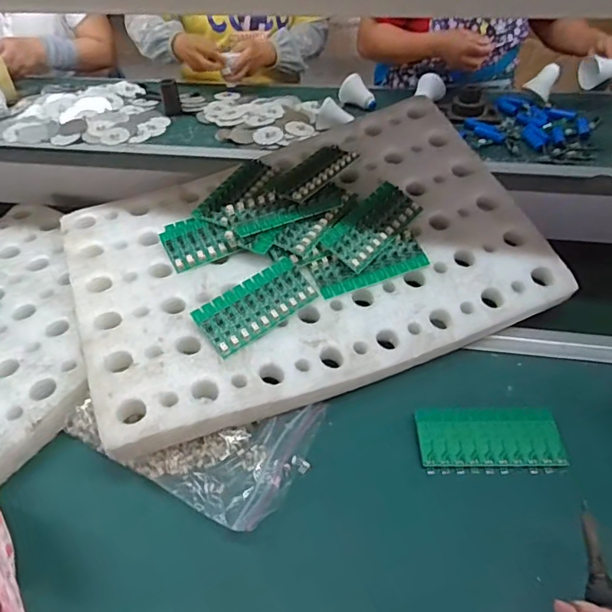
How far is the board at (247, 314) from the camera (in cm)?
56.0
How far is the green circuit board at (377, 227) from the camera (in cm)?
62.6
